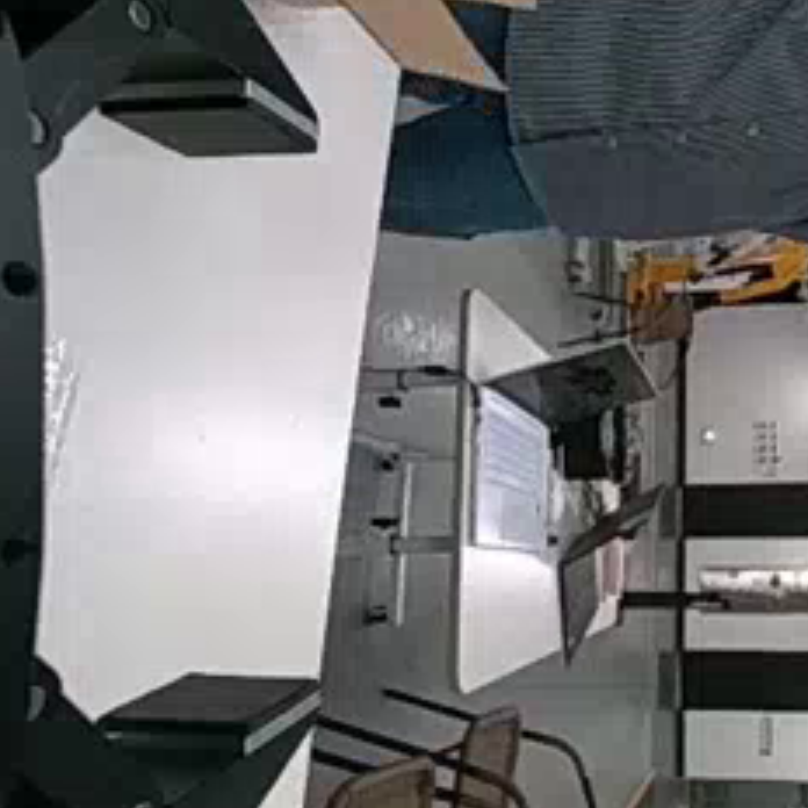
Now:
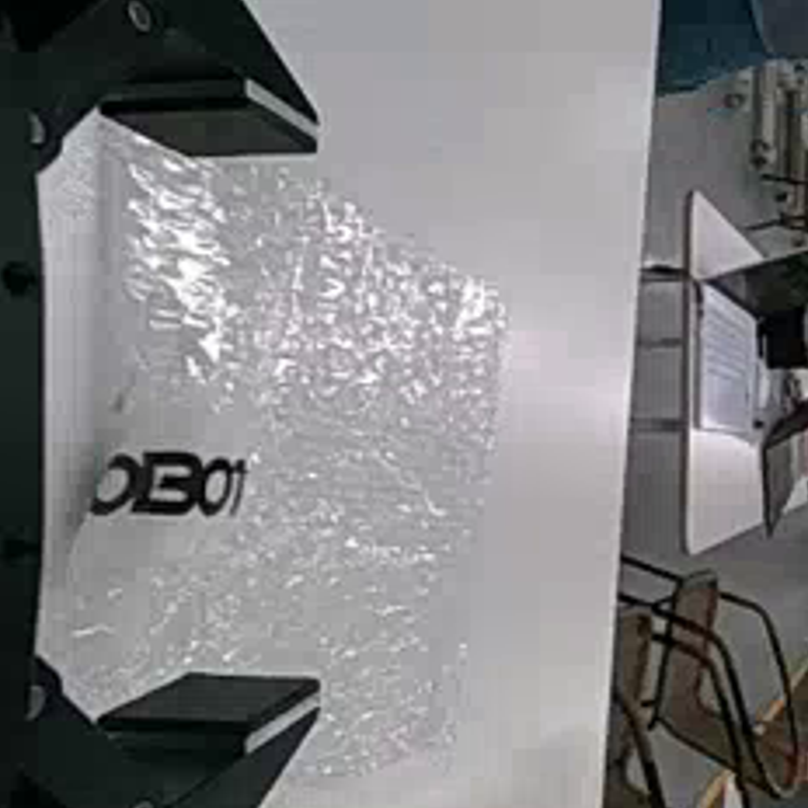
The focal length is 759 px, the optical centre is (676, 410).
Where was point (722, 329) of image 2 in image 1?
[507, 436]
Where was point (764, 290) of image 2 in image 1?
[554, 396]
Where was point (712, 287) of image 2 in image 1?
[492, 390]
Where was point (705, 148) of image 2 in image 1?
[516, 262]
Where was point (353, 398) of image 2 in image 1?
out of view
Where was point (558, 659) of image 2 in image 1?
out of view
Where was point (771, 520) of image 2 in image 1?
[570, 645]
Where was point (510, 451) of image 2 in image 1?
[106, 576]
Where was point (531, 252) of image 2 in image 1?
[167, 312]
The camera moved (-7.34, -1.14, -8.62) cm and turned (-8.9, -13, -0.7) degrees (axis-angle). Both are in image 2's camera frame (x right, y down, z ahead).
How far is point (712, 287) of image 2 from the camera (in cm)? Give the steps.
Same point in image 1: (492, 390)
Lens distortion: small
Corrected for the turn = (492, 390) rotated by (8.9, 13, 0.7) degrees = (667, 271)
Disparity in x = 667 - 712 = -45 px
Pixels from centre = 667 - 676 = -9 px
Depth = (focal length × move right - pixels from centre × move ahead) / disparity = (759 × (-7.34) - (-9) × (-8.62)) / (-45) = (-5571.06 - 77.58) / (-45) = -5648.64 / (-45) = 125.5 cm
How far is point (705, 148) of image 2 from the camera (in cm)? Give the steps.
Same point in image 1: (516, 262)
Lens distortion: small
Corrected for the turn = (516, 262) rotated by (8.9, 13, 0.7) degrees = (690, 138)
Disparity in x = 690 - 705 = -15 px
Pixels from centre = 690 - 676 = 14 px
Depth = (focal length × move right - pixels from centre × move ahead) / disparity = (759 × (-7.34) - 14 × (-8.62)) / (-15) = (-5571.06 - (-120.68)) / (-15) = -5450.38 / (-15) = 363.4 cm
